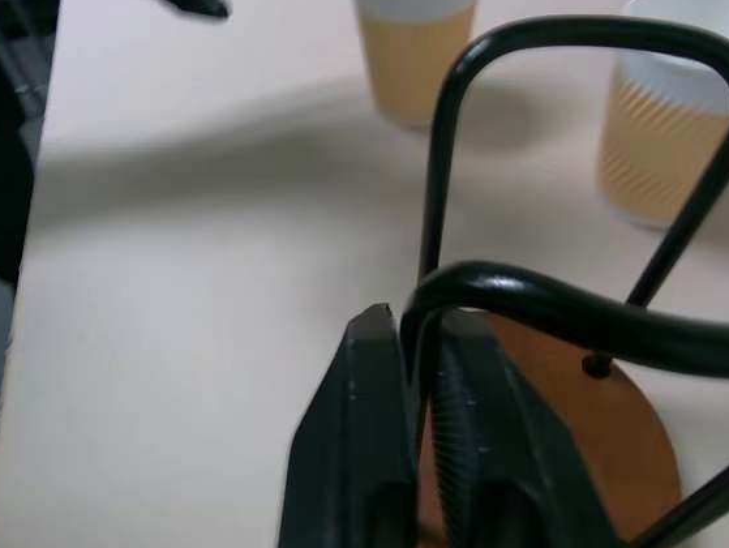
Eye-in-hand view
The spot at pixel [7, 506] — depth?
19.1 centimetres

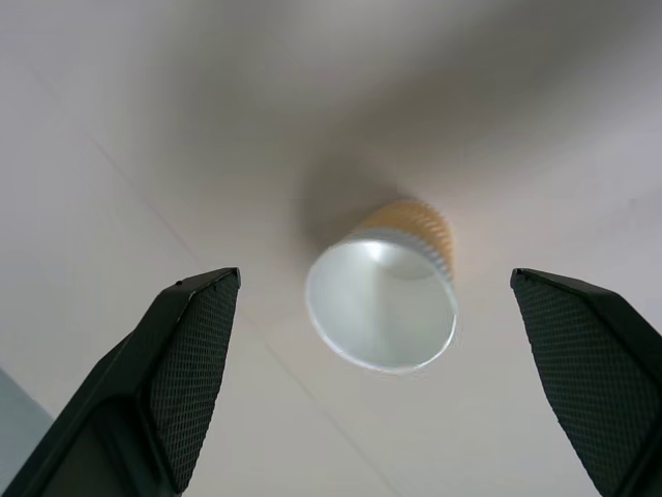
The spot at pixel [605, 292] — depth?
7.7 centimetres

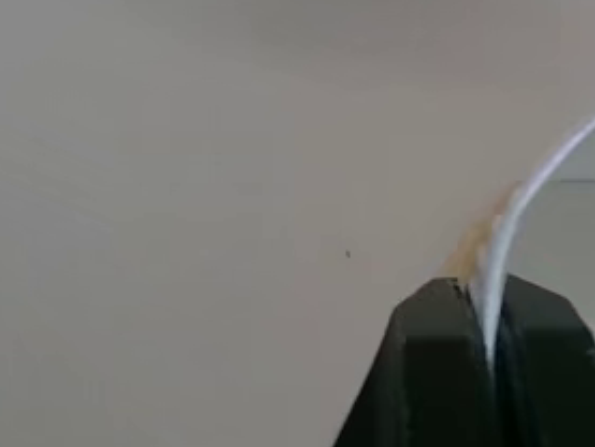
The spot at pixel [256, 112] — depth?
16.8 centimetres

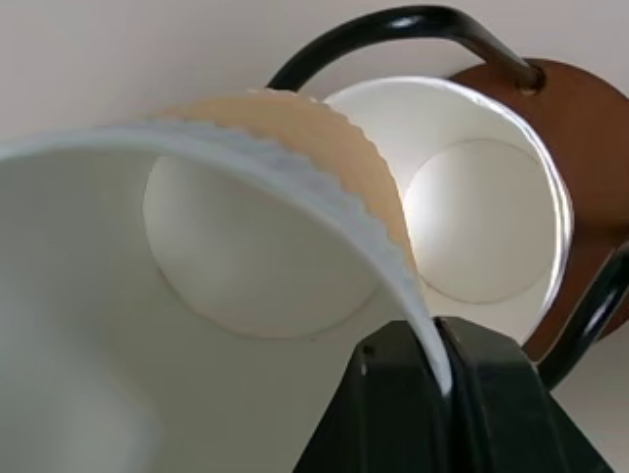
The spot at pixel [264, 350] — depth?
16.9 centimetres

